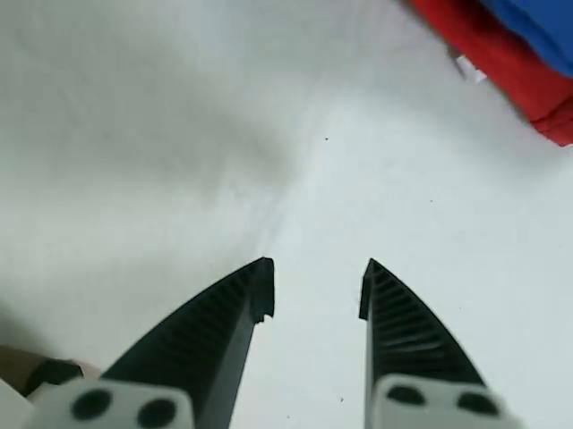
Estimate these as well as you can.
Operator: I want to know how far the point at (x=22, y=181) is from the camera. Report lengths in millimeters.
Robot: 137
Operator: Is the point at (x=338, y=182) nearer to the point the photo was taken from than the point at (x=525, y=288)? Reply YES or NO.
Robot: YES
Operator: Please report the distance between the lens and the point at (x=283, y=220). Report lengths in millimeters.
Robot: 163
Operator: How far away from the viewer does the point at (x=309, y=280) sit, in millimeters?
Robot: 172
